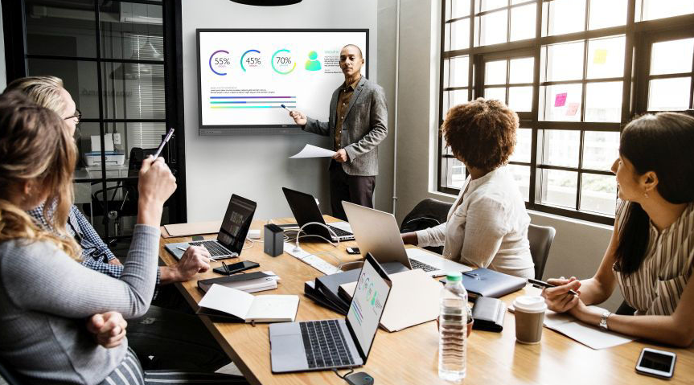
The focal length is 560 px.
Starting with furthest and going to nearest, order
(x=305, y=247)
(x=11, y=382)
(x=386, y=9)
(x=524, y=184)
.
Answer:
(x=386, y=9)
(x=524, y=184)
(x=305, y=247)
(x=11, y=382)

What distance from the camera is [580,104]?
3643mm

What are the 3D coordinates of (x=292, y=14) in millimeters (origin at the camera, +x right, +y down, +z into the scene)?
(-492, -1600, 5024)

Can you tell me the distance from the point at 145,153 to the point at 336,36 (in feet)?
6.29

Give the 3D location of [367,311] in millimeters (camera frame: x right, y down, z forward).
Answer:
(50, 287, 1343)

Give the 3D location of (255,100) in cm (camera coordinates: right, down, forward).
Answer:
(-80, -80, 486)

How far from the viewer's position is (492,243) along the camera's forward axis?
217 centimetres

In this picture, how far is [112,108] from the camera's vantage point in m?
4.52

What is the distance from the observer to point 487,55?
4.37 metres

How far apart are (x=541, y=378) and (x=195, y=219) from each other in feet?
13.4

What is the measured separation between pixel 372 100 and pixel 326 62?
0.63m

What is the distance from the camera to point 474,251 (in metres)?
2.21

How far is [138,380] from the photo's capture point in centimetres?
144

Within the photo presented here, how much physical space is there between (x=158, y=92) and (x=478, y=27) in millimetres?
2708

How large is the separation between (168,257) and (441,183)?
285 cm

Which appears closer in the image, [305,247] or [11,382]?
[11,382]

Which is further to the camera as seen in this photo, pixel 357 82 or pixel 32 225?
pixel 357 82

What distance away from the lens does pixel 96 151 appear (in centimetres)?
452

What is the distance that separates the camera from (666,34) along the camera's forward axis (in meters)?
3.12

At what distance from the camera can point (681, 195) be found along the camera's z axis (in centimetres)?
160

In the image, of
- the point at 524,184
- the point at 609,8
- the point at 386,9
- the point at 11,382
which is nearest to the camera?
the point at 11,382

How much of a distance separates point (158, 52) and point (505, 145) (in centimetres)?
342

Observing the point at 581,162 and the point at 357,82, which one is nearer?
the point at 581,162
